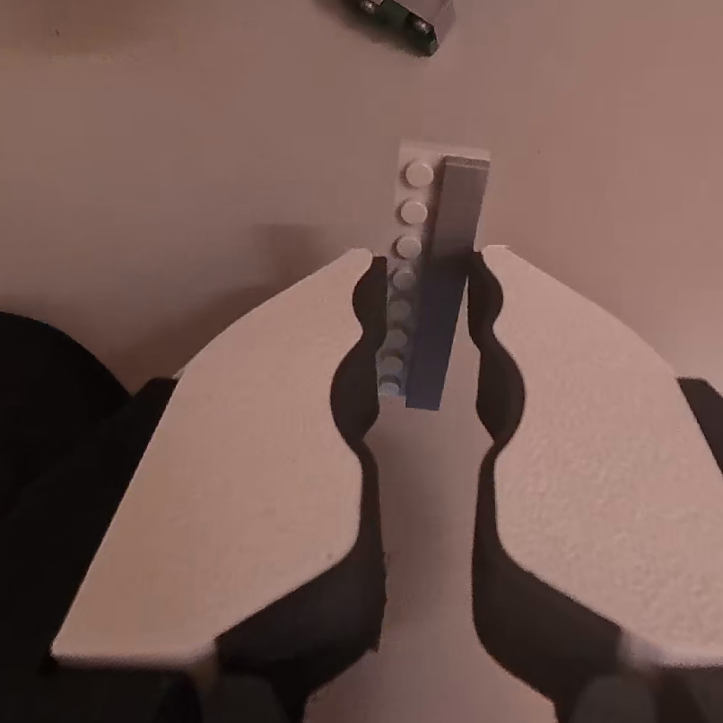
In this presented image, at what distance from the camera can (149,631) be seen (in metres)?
0.069

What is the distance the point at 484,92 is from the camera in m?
0.204

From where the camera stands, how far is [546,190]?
0.200 metres

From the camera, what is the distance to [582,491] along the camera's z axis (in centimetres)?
7.8

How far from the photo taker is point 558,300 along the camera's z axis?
108mm

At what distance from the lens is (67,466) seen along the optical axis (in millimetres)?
87

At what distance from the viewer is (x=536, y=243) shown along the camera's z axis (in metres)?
0.200

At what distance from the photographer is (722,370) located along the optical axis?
7.54 inches
